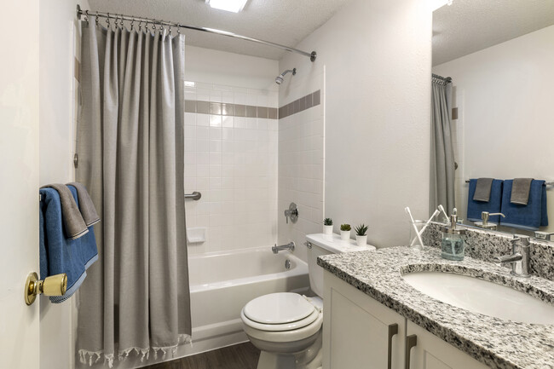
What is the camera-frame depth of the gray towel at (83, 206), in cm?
130.9
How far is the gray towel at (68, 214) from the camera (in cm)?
110.2
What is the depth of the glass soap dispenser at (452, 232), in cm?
104.9
